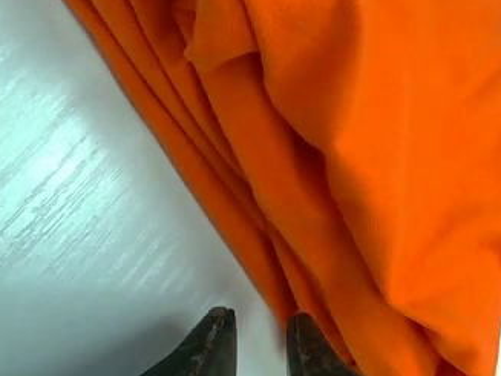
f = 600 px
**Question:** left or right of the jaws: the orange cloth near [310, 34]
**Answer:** Right

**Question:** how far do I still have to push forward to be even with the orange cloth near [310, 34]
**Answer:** 0.8 inches

